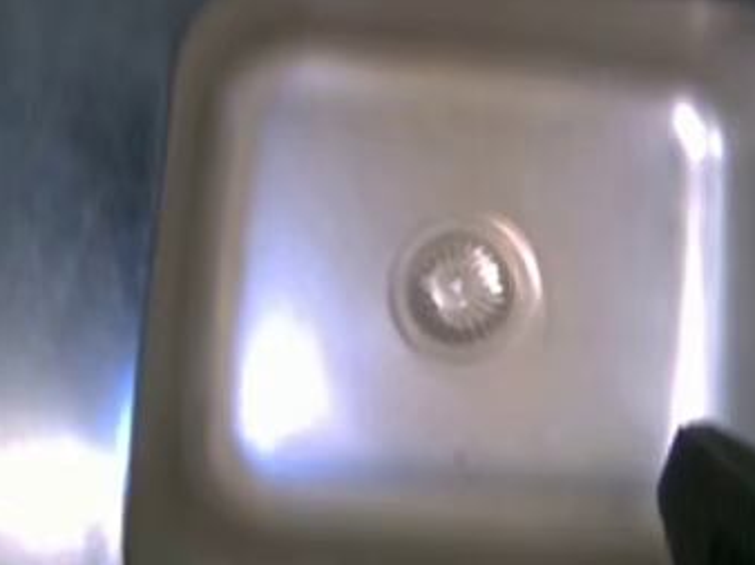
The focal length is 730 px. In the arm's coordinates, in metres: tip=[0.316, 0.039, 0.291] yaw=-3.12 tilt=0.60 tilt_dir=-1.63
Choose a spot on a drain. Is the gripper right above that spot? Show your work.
Drain: pixel (467, 273)
Spot straight below the gripper: (283, 315)
Offset right in the image ≈ 0.097 m
Offset up in the image ≈ 0.024 m
Image right, in the arm's axes = (cos(yaw), sin(yaw)) = (cos(-3.12), sin(-3.12)) = (-1.000, -0.022)
Image up, in the arm's axes = (-sin(yaw), cos(yaw)) = (0.022, -1.000)
Move = offset right × image right + offset up × image up = 0.097 × (-1.000, -0.022) + 0.024 × (0.022, -1.000) = (-0.096, -0.026) m
Target = tip + move = (0.316, 0.039) + (-0.096, -0.026) = (0.220, 0.013) m
Distance to move = √((-0.096)² + (-0.026)²) = 0.099 m
Lined up (within 0.02 m)? 0.099 ≥ 0.02, so no
